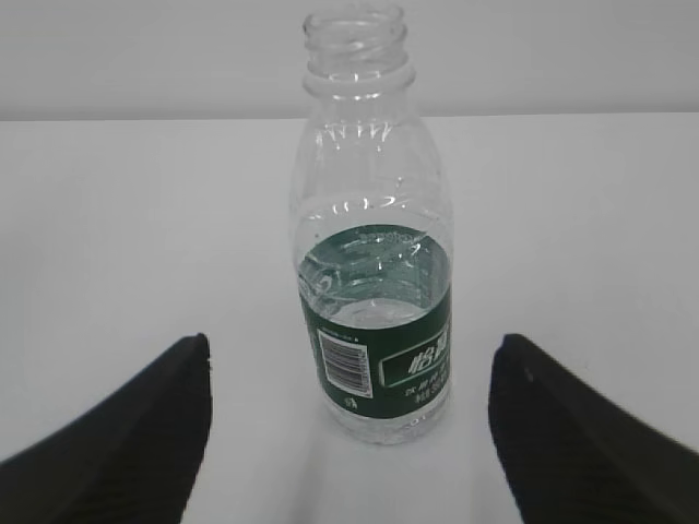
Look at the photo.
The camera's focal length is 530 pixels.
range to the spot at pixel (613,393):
248 mm.
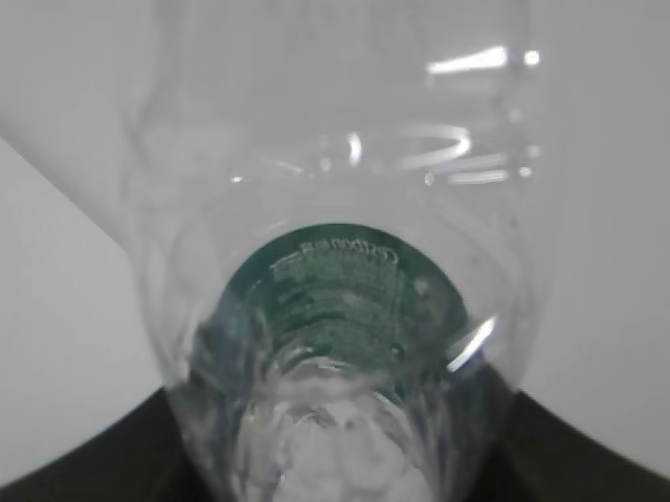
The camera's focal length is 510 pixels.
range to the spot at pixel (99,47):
464 mm.
